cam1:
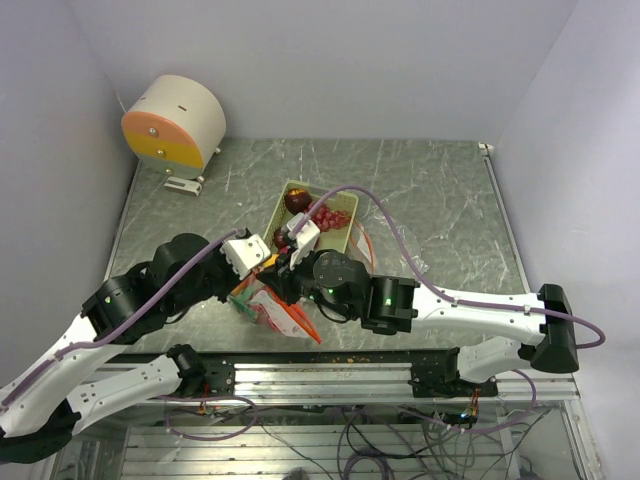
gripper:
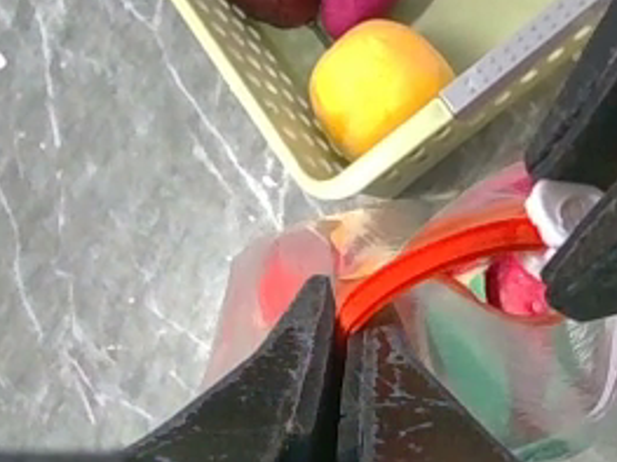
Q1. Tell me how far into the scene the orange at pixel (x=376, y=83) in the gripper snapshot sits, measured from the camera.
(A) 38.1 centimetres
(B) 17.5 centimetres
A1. A

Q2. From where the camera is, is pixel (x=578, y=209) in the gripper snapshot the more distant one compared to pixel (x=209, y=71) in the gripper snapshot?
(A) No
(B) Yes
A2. A

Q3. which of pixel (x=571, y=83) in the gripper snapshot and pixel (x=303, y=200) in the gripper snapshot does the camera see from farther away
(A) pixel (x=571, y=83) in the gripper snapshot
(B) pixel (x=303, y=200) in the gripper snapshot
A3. B

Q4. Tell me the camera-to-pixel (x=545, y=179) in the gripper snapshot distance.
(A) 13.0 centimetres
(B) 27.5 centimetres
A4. A

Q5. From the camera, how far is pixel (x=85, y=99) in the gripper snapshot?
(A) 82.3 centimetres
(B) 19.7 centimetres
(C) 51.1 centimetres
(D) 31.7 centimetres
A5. C

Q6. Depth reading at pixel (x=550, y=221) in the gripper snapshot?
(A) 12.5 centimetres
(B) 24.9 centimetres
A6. A

